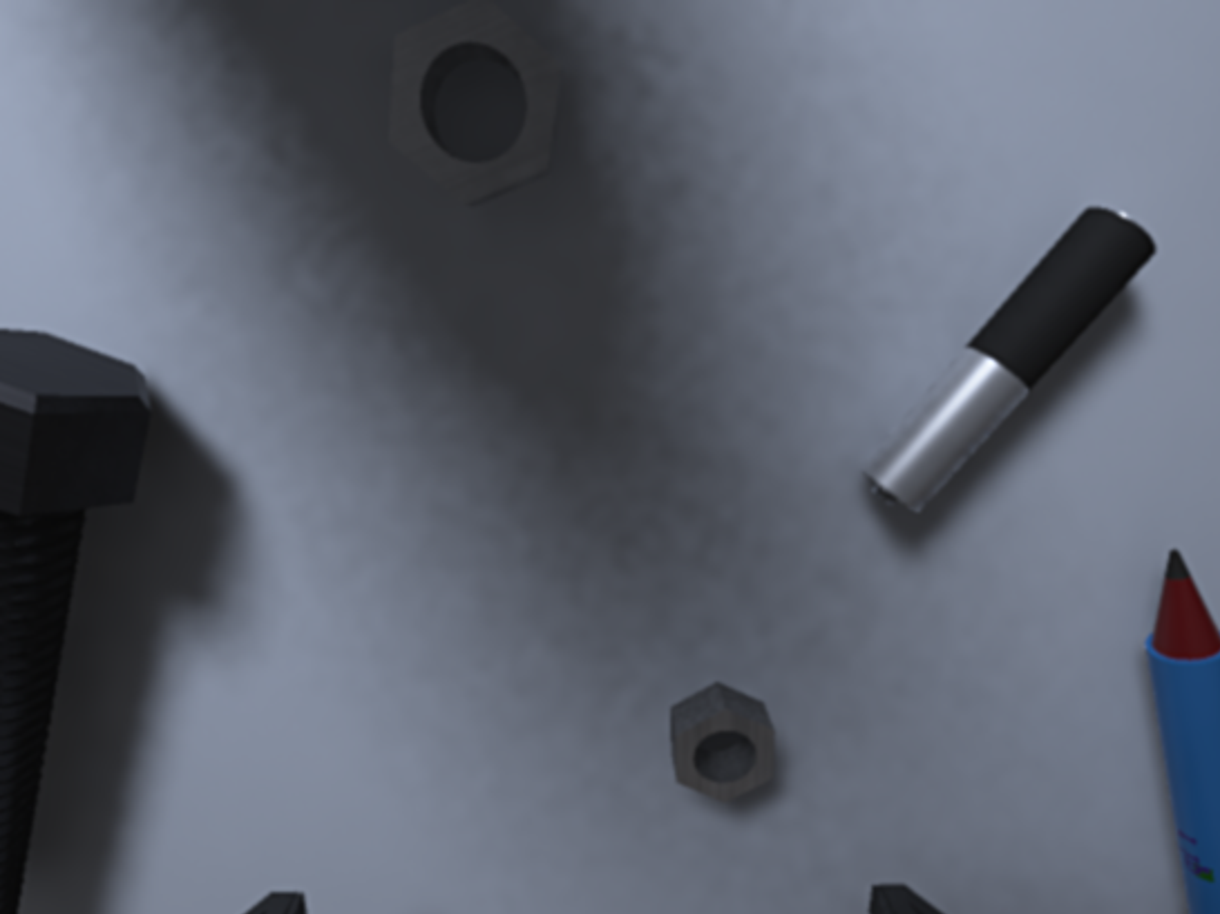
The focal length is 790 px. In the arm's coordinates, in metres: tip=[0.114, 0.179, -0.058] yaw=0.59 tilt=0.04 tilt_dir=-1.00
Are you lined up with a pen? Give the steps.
Pen: pixel (1207, 776)
Spot straight below the gripper: (586, 774)
Offset right in the image: about 0.101 m
Offset up in the image: about 0.007 m
Image right, in the arm's axes = (cos(yaw), sin(yaw)) = (cos(0.59), sin(0.59)) = (0.831, 0.556)
Image up, in the arm's axes = (-sin(yaw), cos(yaw)) = (-0.556, 0.831)
Move = offset right * image right + offset up * image up = 0.101 * (0.831, 0.556) + 0.007 * (-0.556, 0.831) = (0.080, 0.062) m
Goal = tip + move = (0.114, 0.179) + (0.080, 0.062) = (0.194, 0.241) m
Distance to move = sqrt(0.080^2 + 0.062^2) = 0.101 m
Lined up (within 0.02 m)? 0.101 >= 0.02, so no
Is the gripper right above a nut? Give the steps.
Nut: pixel (729, 763)
Spot straight below the gripper: (586, 774)
Offset right in the image: about 0.024 m
Offset up in the image: about 0.005 m
Image right, in the arm's axes = (cos(yaw), sin(yaw)) = (cos(0.59), sin(0.59)) = (0.831, 0.556)
Image up, in the arm's axes = (-sin(yaw), cos(yaw)) = (-0.556, 0.831)
Move = offset right * image right + offset up * image up = 0.024 * (0.831, 0.556) + 0.005 * (-0.556, 0.831) = (0.017, 0.017) m
Goal = tip + move = (0.114, 0.179) + (0.017, 0.017) = (0.131, 0.196) m
Distance to move = sqrt(0.017^2 + 0.017^2) = 0.024 m
Lined up (within 0.02 m)? 0.024 >= 0.02, so no
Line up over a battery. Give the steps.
Battery: pixel (1008, 354)
Spot straight below the gripper: (586, 774)
Offset right in the image: about 0.056 m
Offset up in the image: about 0.074 m
Image right, in the arm's axes = (cos(yaw), sin(yaw)) = (cos(0.59), sin(0.59)) = (0.831, 0.556)
Image up, in the arm's axes = (-sin(yaw), cos(yaw)) = (-0.556, 0.831)
Move = offset right * image right + offset up * image up = 0.056 * (0.831, 0.556) + 0.074 * (-0.556, 0.831) = (0.005, 0.093) m
Goal = tip + move = (0.114, 0.179) + (0.005, 0.093) = (0.119, 0.272) m
Distance to move = sqrt(0.005^2 + 0.093^2) = 0.093 m
Already lined up (within 0.02 m)? 0.093 >= 0.02, so no
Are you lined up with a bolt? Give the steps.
Bolt: pixel (1, 597)
Spot straight below the gripper: (586, 774)
Offset right in the image: about -0.079 m
Offset up in the image: about 0.046 m
Image right, in the arm's axes = (cos(yaw), sin(yaw)) = (cos(0.59), sin(0.59)) = (0.831, 0.556)
Image up, in the arm's axes = (-sin(yaw), cos(yaw)) = (-0.556, 0.831)
Move = offset right * image right + offset up * image up = -0.079 * (0.831, 0.556) + 0.046 * (-0.556, 0.831) = (-0.091, -0.006) m
Goal = tip + move = (0.114, 0.179) + (-0.091, -0.006) = (0.023, 0.173) m
Distance to move = sqrt((-0.091)^2 + (-0.006)^2) = 0.091 m
Lined up (within 0.02 m)? 0.091 >= 0.02, so no
